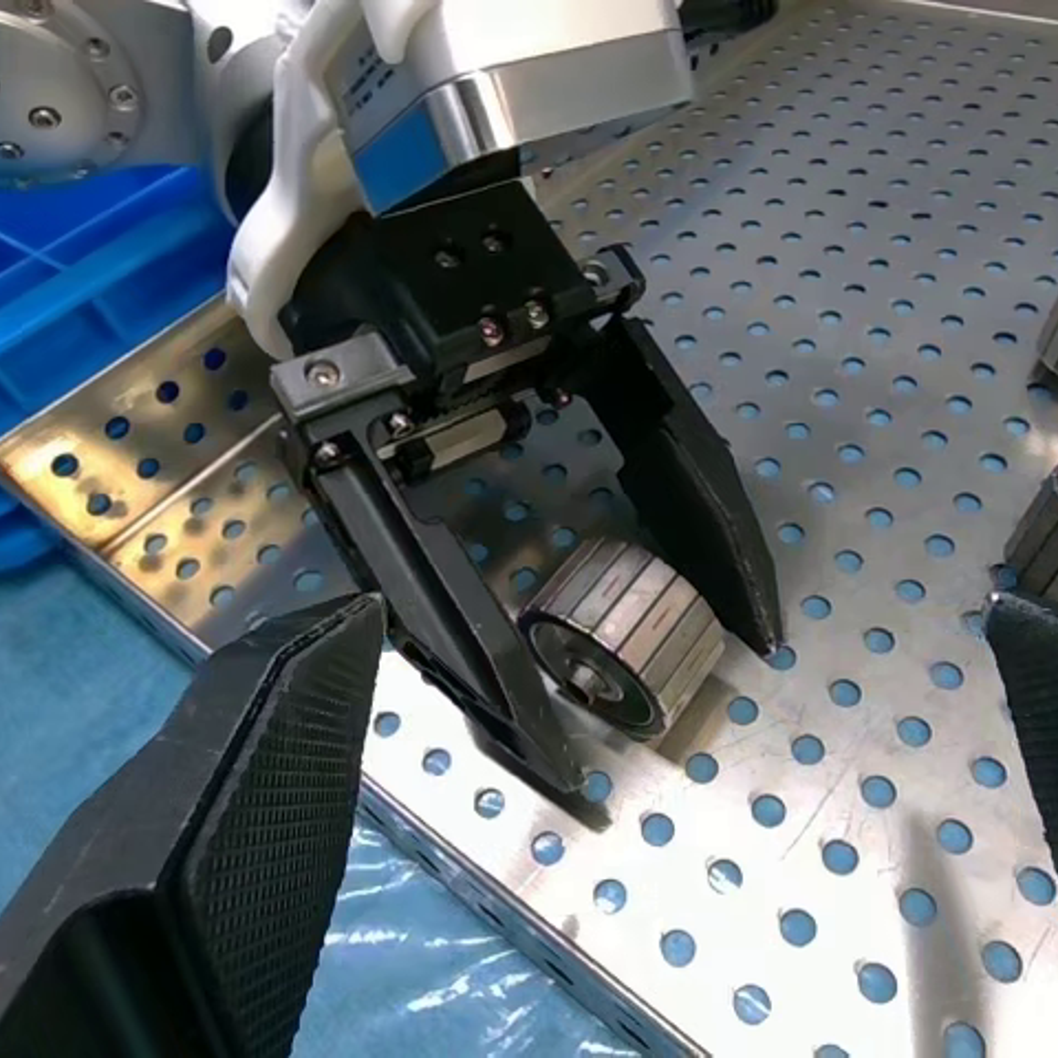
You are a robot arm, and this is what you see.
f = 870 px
For the ribbed roller @ (620, 627), the width is 3.3 cm.
